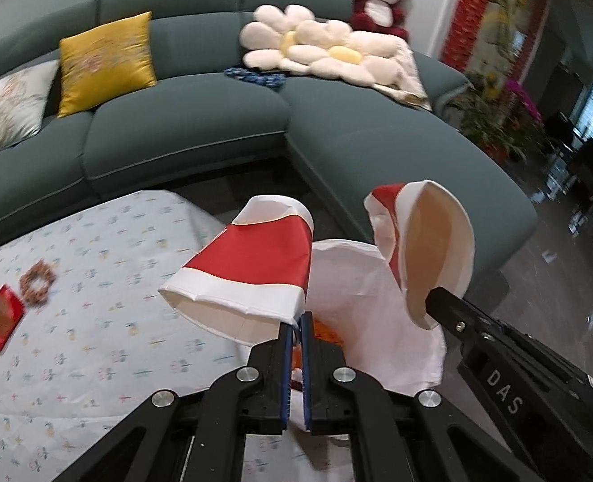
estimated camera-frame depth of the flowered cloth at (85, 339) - 26 cm.
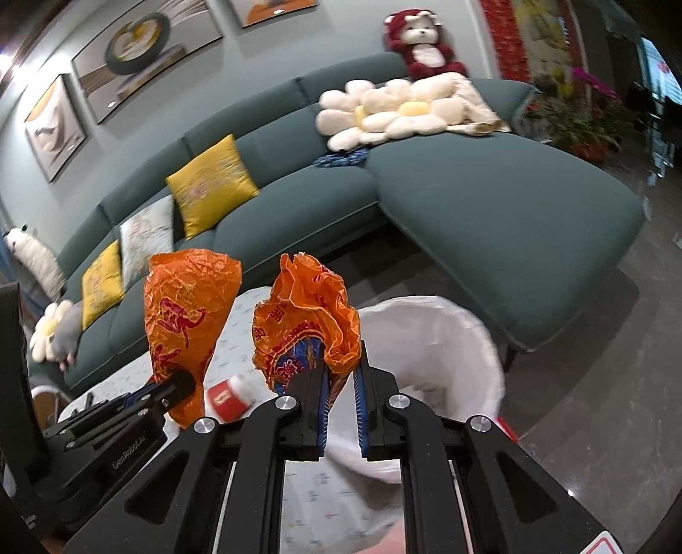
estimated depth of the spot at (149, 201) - 118 cm.
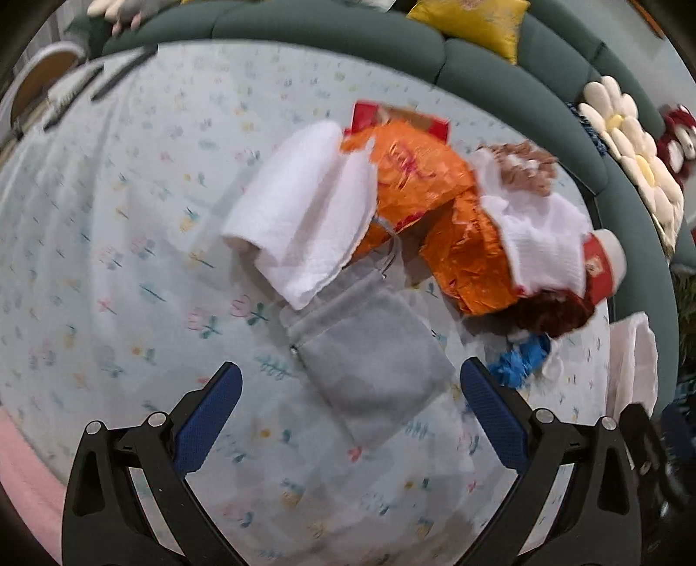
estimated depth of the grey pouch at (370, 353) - 15 cm.
